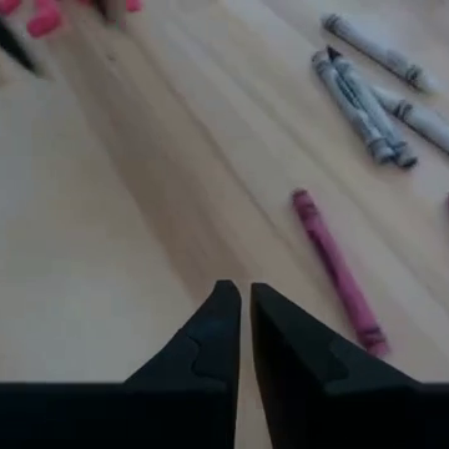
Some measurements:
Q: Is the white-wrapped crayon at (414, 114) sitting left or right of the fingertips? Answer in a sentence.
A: To bring the tool in line with the white-wrapped crayon at (414, 114), nudge it right.
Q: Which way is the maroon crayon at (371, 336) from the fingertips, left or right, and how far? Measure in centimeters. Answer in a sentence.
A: The left/right displacement of the maroon crayon at (371, 336) relative to the tool tip is 5.3 centimeters to the right.
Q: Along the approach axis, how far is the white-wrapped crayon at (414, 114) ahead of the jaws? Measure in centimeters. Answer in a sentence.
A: The remaining forward travel before the fingers are even with the white-wrapped crayon at (414, 114) is 11.9 centimeters.
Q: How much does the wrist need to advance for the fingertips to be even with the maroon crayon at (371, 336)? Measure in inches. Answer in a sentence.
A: Only counting the approach direction, the maroon crayon at (371, 336) is forward of the fingertip plane by 1.6 inches.
